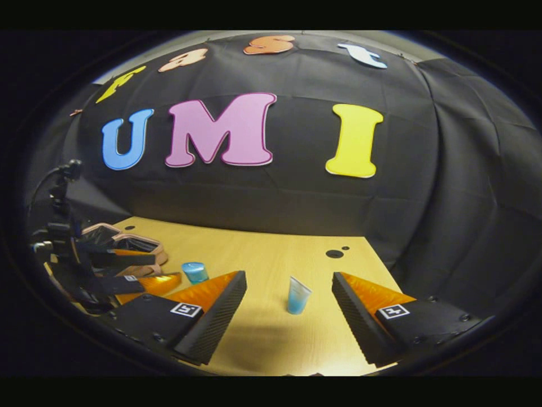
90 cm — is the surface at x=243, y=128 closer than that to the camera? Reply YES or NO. YES.
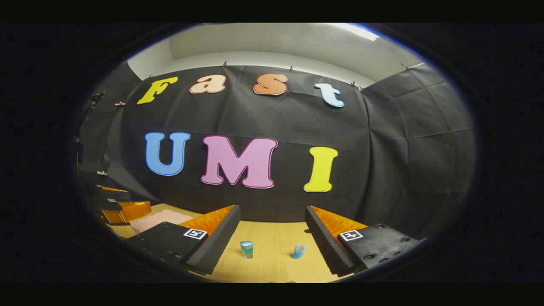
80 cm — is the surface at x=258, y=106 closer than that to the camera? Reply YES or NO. YES.
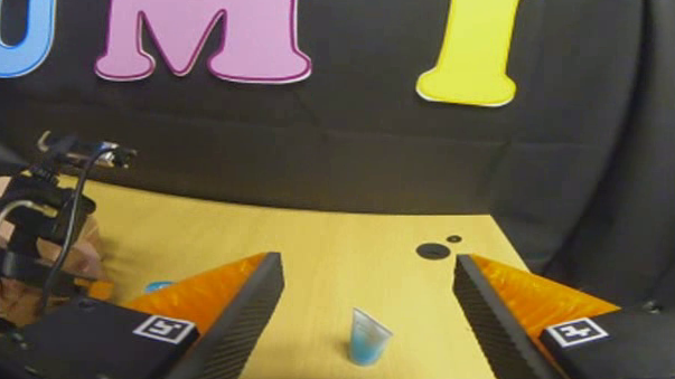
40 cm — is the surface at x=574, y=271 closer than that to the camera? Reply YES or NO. NO.
